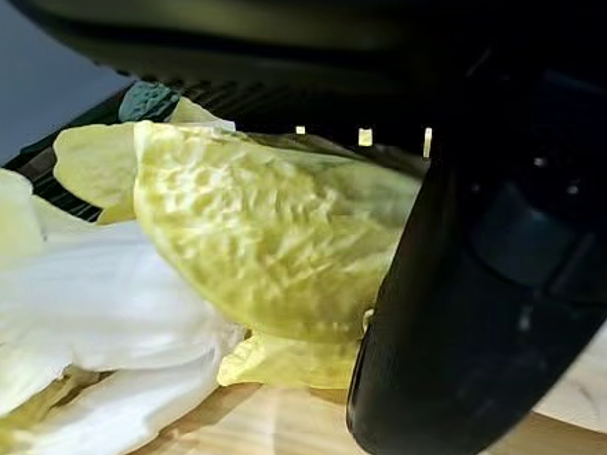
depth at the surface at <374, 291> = 0.103 m
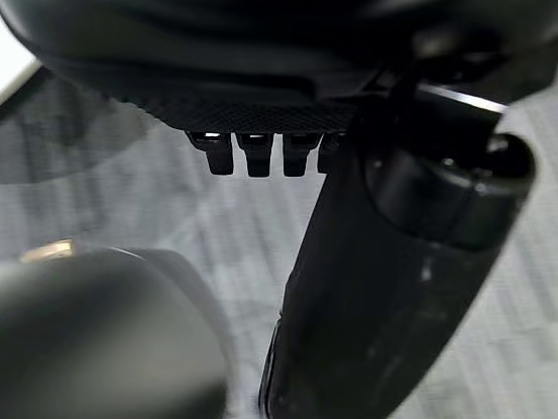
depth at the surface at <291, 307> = 0.071 m
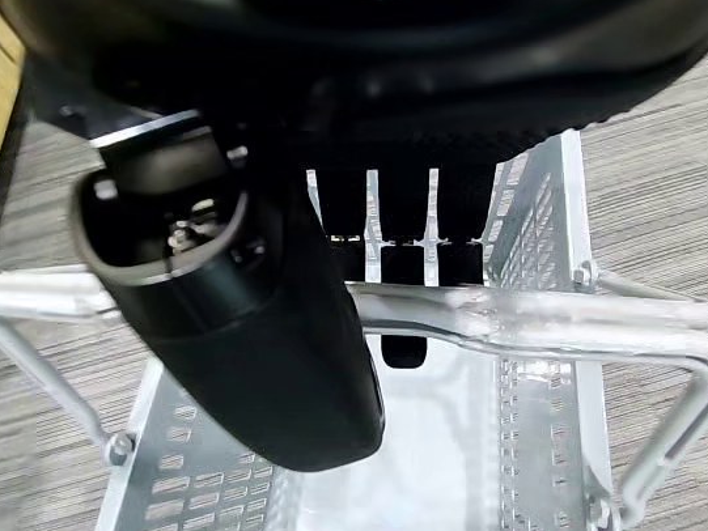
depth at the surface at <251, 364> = 0.065 m
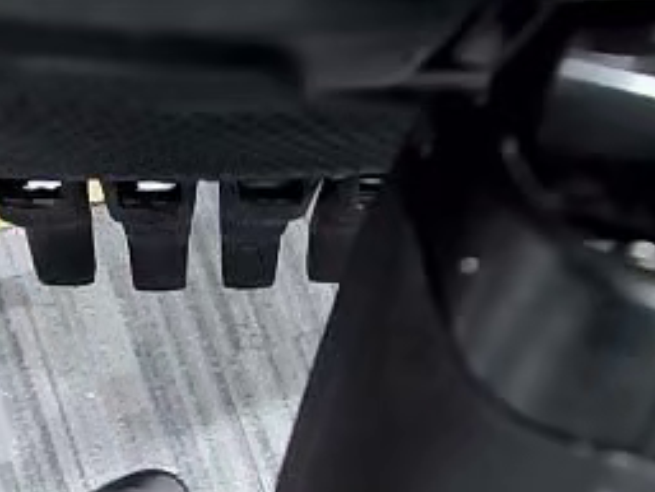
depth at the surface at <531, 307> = 0.050 m
